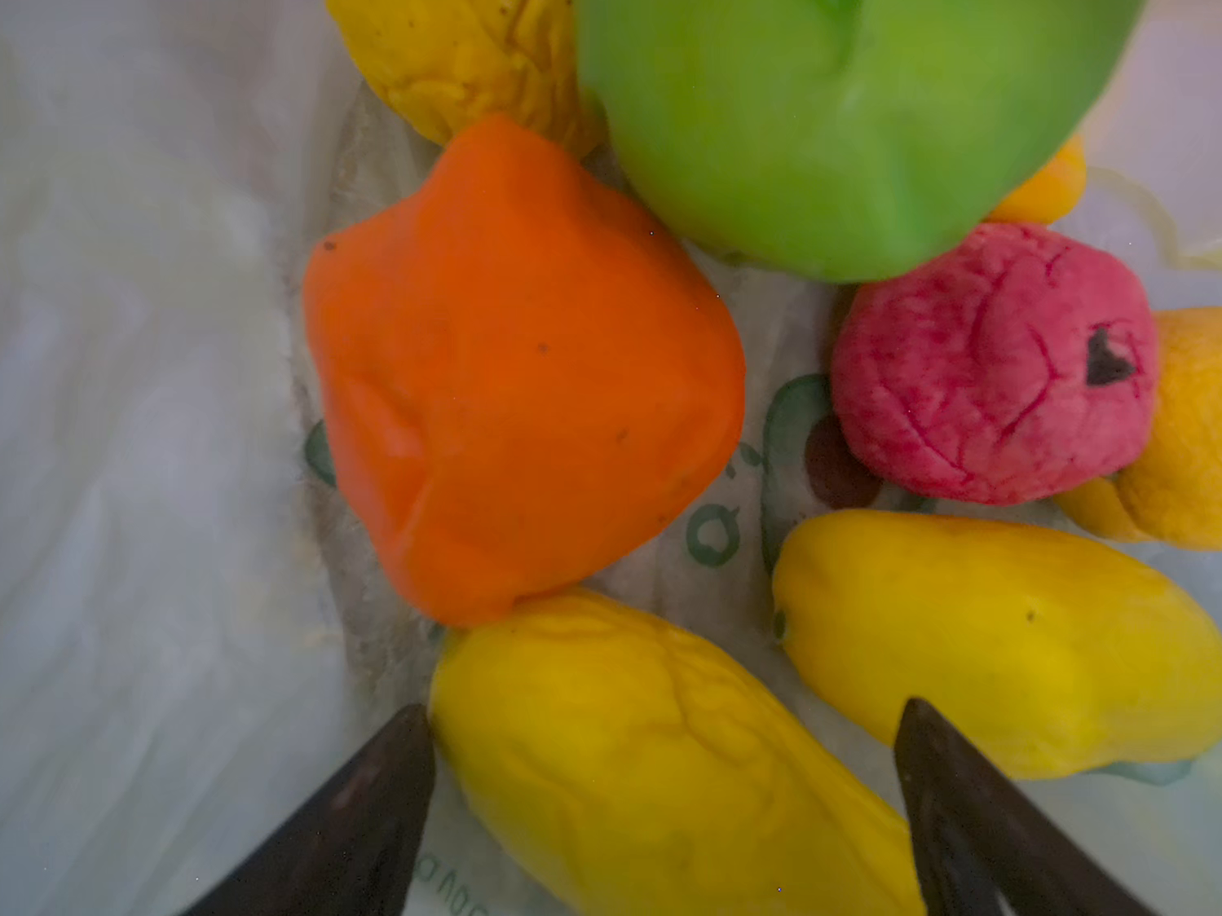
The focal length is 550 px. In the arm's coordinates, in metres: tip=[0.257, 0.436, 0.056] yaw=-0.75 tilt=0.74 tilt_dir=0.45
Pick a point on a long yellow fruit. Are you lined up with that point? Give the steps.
Long yellow fruit: at (636, 797)
Where the gripper would land, going straight down: (653, 732)
Error right in the image ≈ -0.005 m
Error up in the image ≈ -0.006 m
Image right, in the arm's axes = (cos(yaw), sin(yaw)) = (cos(-0.75), sin(-0.75)) = (0.732, -0.682)
Image up, in the arm's axes = (-sin(yaw), cos(yaw)) = (0.682, 0.732)
Move = error right × image right + error up × image up = -0.005 × (0.732, -0.682) + (-0.006) × (0.682, 0.732) = (-0.008, -0.001) m
Target = tip + move = (0.257, 0.436) + (-0.008, -0.001) = (0.249, 0.435) m
Distance to move = √((-0.008)² + (-0.001)²) = 0.008 m
Lined up (within 0.02 m)? 0.008 < 0.02, so yes
